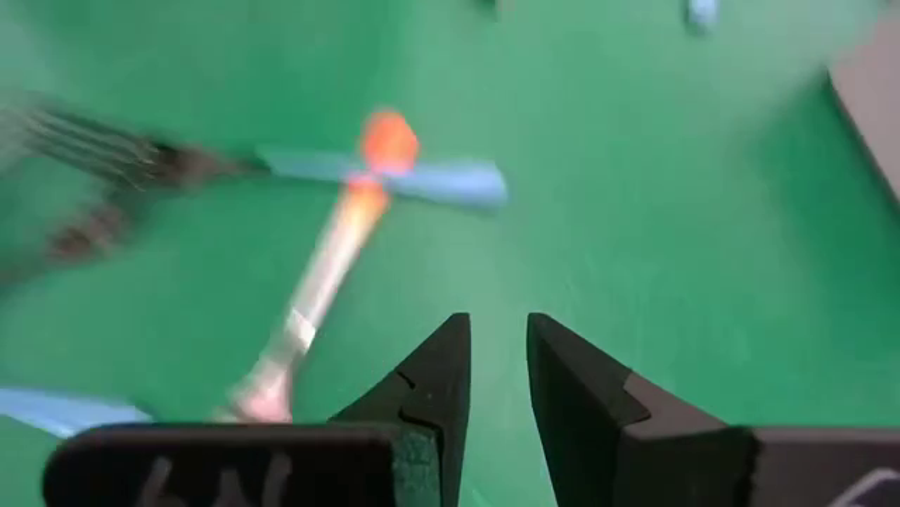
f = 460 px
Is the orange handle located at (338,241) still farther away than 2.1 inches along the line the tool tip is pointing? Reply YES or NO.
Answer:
YES
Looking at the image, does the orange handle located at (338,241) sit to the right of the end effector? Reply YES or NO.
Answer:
NO
